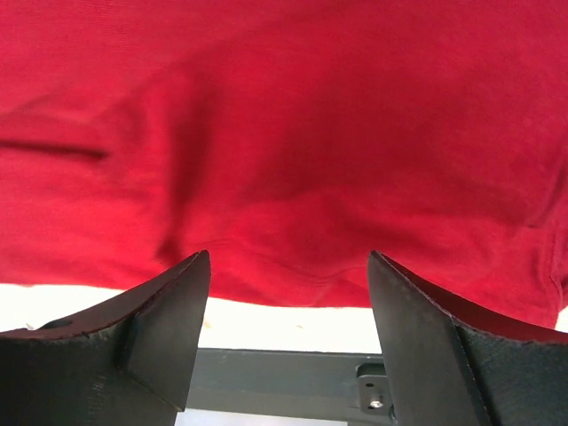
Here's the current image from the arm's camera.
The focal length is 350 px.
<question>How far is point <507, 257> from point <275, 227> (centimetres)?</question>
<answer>Straight line: 12.0 centimetres.</answer>
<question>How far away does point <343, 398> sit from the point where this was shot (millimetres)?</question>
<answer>304 millimetres.</answer>
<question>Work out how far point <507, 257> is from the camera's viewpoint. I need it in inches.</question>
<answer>Close to 7.0 inches.</answer>
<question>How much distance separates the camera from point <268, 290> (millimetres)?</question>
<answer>222 millimetres or so.</answer>
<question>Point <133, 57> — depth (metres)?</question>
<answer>Roughly 0.136 metres from the viewpoint.</answer>
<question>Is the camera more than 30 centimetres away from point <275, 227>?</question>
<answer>No.</answer>
